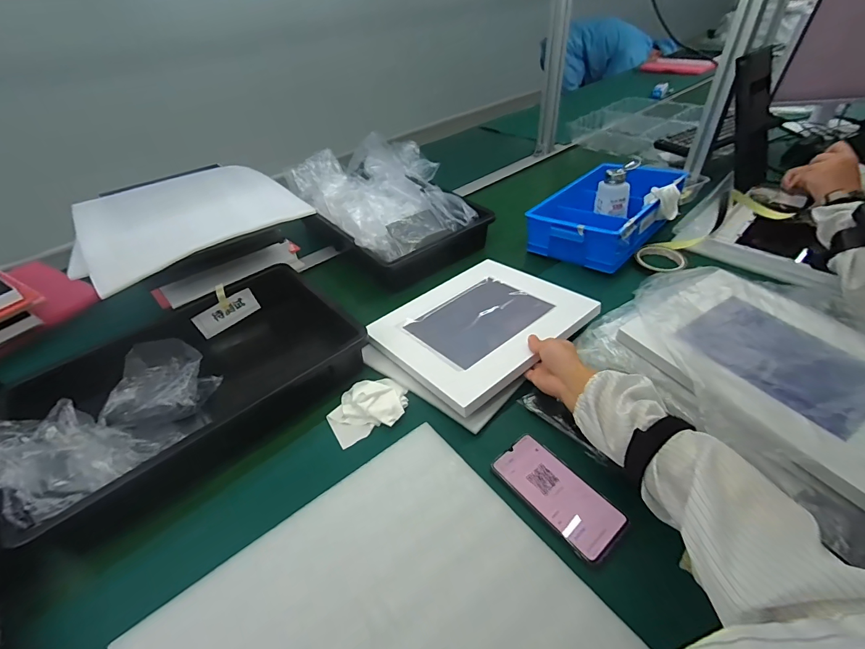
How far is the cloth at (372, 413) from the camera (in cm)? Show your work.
Edge pixels: (331, 428), (407, 390)
True span across the view ≈ 11.9 cm
Span in the image = √((407 - 331)² + (428 - 390)²) = 85 px
Focal length ≈ 400 px
Distance from the camera = focal length · true span / span in the image = 400 · 11.9 / 85 = 56.0 cm
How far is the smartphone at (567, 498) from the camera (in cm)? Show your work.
Edge pixels: (505, 451), (611, 544)
True span across the view ≈ 16.2 cm
Span in the image = √((611 - 505)² + (544 - 451)²) = 141 px
Distance from the camera = focal length · true span / span in the image = 400 · 16.2 / 141 = 46.0 cm
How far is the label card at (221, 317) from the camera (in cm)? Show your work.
Edge pixels: (198, 329), (254, 296)
True span across the view ≈ 11.8 cm
Span in the image = √((254 - 198)² + (329 - 296)²) = 65 px
Distance from the camera = focal length · true span / span in the image = 400 · 11.8 / 65 = 72.6 cm
